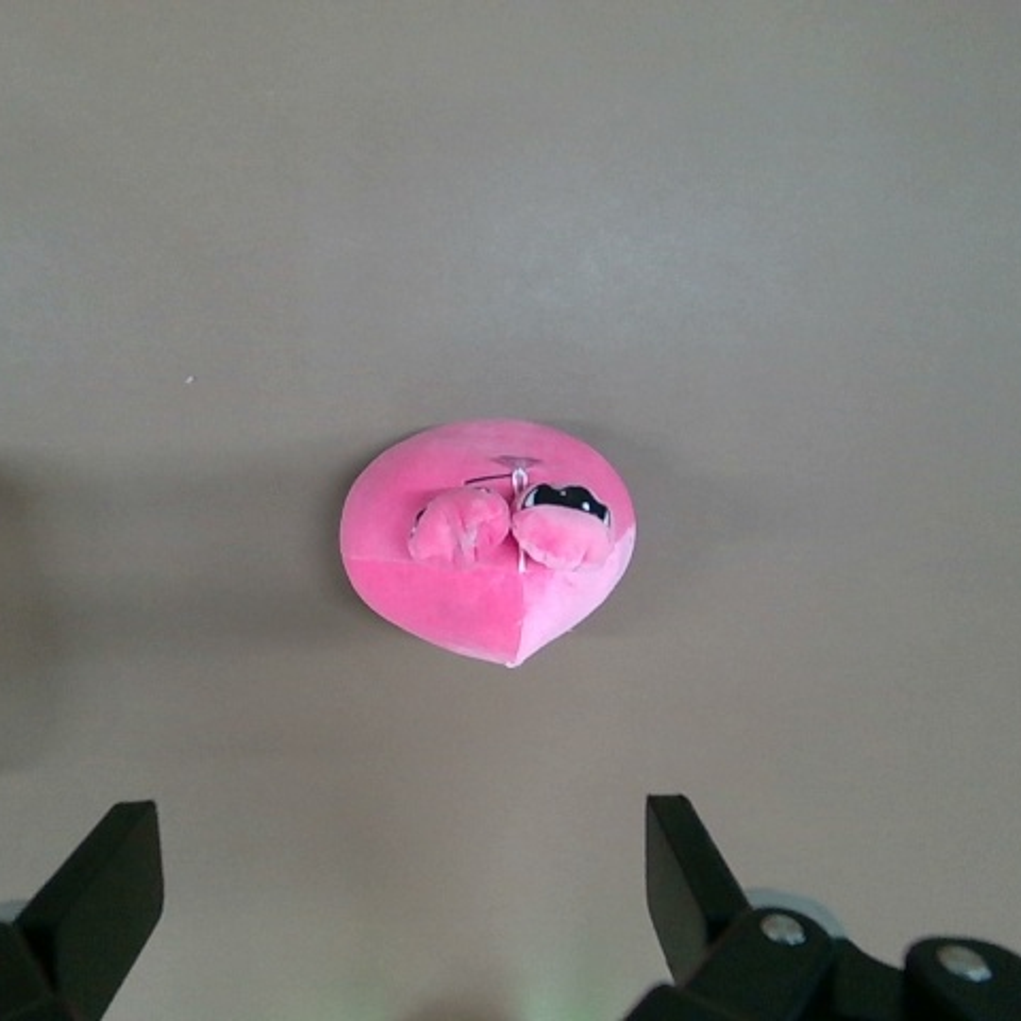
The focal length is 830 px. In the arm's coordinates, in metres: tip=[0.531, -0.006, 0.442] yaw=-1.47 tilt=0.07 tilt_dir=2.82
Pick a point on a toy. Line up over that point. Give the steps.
Toy: at (488, 530)
Going straight down, the gripper lands at: (447, 533)
Offset right in the image ≈ 0.021 m
Offset up in the image ≈ 0.002 m
Image right, in the arm's axes = (cos(yaw), sin(yaw)) = (cos(-1.47), sin(-1.47)) = (0.101, -0.995)
Image up, in the arm's axes = (-sin(yaw), cos(yaw)) = (0.995, 0.101)
Move = offset right · image right + offset up · image up = 0.021 · (0.101, -0.995) + 0.002 · (0.995, 0.101) = (0.004, -0.021) m
Target = tip + move = (0.531, -0.006) + (0.004, -0.021) = (0.535, -0.027) m
Length of the move = √(0.004² + (-0.021)²) = 0.021 m
Already lined up (within 0.02 m)? 0.021 ≥ 0.02, so no
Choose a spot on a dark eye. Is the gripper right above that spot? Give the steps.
Dark eye: at (577, 498)
Going straight down, the gripper lands at: (447, 533)
Offset right in the image ≈ 0.069 m
Offset up in the image ≈ 0.017 m
Image right, in the arm's axes = (cos(yaw), sin(yaw)) = (cos(-1.47), sin(-1.47)) = (0.101, -0.995)
Image up, in the arm's axes = (-sin(yaw), cos(yaw)) = (0.995, 0.101)
Move = offset right · image right + offset up · image up = 0.069 · (0.101, -0.995) + 0.017 · (0.995, 0.101) = (0.024, -0.067) m
Target = tip + move = (0.531, -0.006) + (0.024, -0.067) = (0.555, -0.073) m
Length of the move = √(0.024² + (-0.067)²) = 0.071 m
Lined up (within 0.02 m)? 0.071 ≥ 0.02, so no
